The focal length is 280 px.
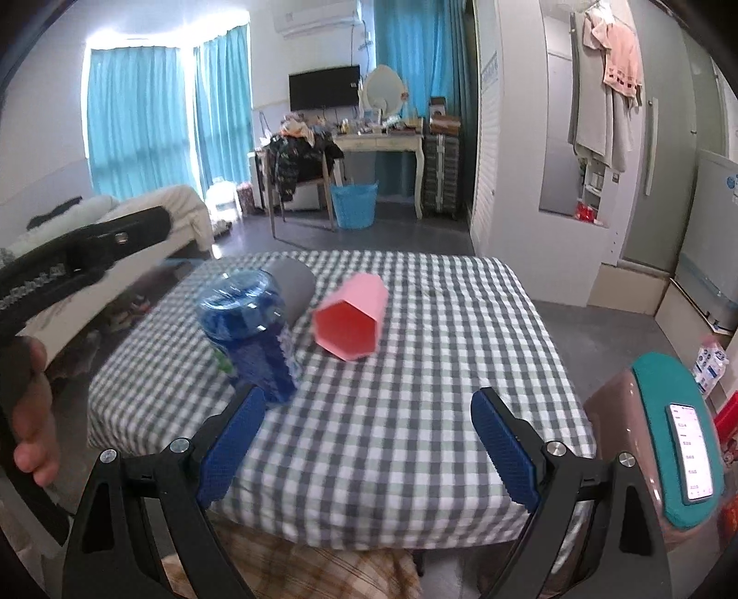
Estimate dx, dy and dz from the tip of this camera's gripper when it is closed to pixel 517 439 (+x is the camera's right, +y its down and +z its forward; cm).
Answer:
(4.4, 0.3, -5.8)

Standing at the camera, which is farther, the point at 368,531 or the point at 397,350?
the point at 397,350

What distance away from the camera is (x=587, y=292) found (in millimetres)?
1131

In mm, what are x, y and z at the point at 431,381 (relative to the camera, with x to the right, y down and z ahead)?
(59, 68, 258)

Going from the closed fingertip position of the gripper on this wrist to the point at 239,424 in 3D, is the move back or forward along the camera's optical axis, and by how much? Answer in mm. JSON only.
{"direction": "back", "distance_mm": 47}

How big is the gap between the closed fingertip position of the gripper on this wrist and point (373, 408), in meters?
0.12

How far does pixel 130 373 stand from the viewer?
0.26 meters

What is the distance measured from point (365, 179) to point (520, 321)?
2580 mm

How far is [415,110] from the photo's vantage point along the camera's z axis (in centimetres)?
205.2

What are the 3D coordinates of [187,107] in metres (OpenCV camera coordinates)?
(-2.279, -2.551, 2.335)

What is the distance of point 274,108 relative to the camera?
234.2cm

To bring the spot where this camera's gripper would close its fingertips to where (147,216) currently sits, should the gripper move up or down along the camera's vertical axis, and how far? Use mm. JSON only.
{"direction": "up", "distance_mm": 84}

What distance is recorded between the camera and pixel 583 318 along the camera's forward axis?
3.669 feet

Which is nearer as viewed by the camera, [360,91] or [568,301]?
[568,301]

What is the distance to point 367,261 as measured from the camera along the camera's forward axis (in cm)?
45.6

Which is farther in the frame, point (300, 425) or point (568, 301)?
point (568, 301)

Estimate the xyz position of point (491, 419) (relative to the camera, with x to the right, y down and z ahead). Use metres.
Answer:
(0.042, 0.038, 0.087)

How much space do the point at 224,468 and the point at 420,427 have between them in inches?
7.02

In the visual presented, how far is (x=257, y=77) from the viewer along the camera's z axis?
214.2 centimetres

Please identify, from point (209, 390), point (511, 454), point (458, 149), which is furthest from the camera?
point (458, 149)

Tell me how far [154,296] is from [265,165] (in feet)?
3.77

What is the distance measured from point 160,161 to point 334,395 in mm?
3645

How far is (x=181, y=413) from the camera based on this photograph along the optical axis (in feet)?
0.73

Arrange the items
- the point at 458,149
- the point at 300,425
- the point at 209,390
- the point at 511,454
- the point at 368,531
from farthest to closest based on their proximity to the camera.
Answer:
the point at 458,149 → the point at 209,390 → the point at 300,425 → the point at 368,531 → the point at 511,454

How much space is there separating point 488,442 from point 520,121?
46.85 inches

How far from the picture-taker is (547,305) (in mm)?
1206

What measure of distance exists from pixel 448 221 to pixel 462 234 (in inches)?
10.86
